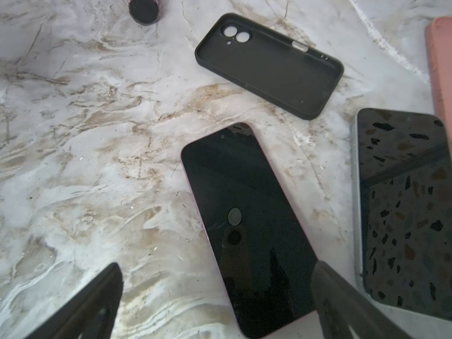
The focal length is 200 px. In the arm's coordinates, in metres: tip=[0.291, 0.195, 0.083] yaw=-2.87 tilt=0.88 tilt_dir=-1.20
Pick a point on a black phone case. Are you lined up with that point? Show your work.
Black phone case: at (292, 76)
Going straight down, the gripper lands at: (226, 264)
Error right in the picture ≈ 0.074 m
Error up in the picture ≈ 0.168 m
Picture right, in the arm's axes = (cos(yaw), sin(yaw)) = (cos(-2.87), sin(-2.87)) = (-0.963, -0.268)
Picture up, in the arm's axes = (-sin(yaw), cos(yaw)) = (0.268, -0.963)
Move = error right · picture right + error up · picture up = 0.074 · (-0.963, -0.268) + 0.168 · (0.268, -0.963) = (-0.026, -0.182) m
Goal = tip + move = (0.291, 0.195) + (-0.026, -0.182) = (0.265, 0.013) m
Distance to move = √((-0.026)² + (-0.182)²) = 0.184 m
Lined up (within 0.02 m)? 0.184 ≥ 0.02, so no
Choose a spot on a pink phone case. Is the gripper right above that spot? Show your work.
Pink phone case: at (450, 33)
Going straight down, the gripper lands at: (226, 264)
Error right in the picture ≈ 0.234 m
Error up in the picture ≈ 0.199 m
Picture right, in the arm's axes = (cos(yaw), sin(yaw)) = (cos(-2.87), sin(-2.87)) = (-0.963, -0.268)
Picture up, in the arm's axes = (-sin(yaw), cos(yaw)) = (0.268, -0.963)
Move = error right · picture right + error up · picture up = 0.234 · (-0.963, -0.268) + 0.199 · (0.268, -0.963) = (-0.172, -0.254) m
Goal = tip + move = (0.291, 0.195) + (-0.172, -0.254) = (0.119, -0.059) m
Distance to move = √((-0.172)² + (-0.254)²) = 0.307 m
Lined up (within 0.02 m)? 0.307 ≥ 0.02, so no
